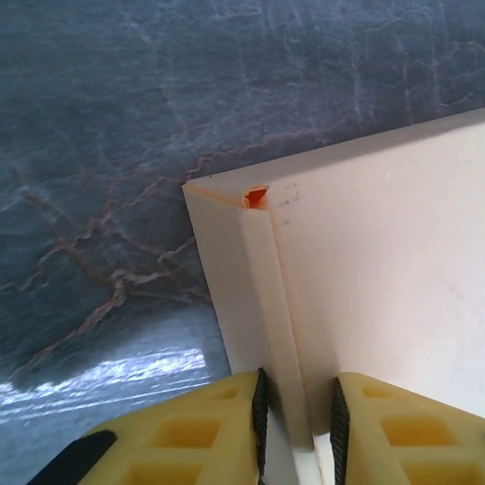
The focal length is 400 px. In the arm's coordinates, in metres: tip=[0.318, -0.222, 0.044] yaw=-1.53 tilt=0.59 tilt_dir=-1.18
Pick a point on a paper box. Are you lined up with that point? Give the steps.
Paper box: at (429, 254)
Spot straight below the gripper: (298, 390)
Offset right in the picture ≈ 0.034 m
Offset up in the picture ≈ 0.029 m
Picture right, in the arm's axes = (cos(yaw), sin(yaw)) = (cos(-1.53), sin(-1.53)) = (0.041, -0.999)
Picture up, in the arm's axes = (-sin(yaw), cos(yaw)) = (0.999, 0.041)
Move = offset right × picture right + offset up × picture up = 0.034 × (0.041, -0.999) + 0.029 × (0.999, 0.041) = (0.030, -0.033) m
Goal = tip + move = (0.318, -0.222) + (0.030, -0.033) = (0.348, -0.255) m
Length of the move = √(0.030² + (-0.033)²) = 0.045 m
Lined up (within 0.02 m)? 0.045 ≥ 0.02, so no
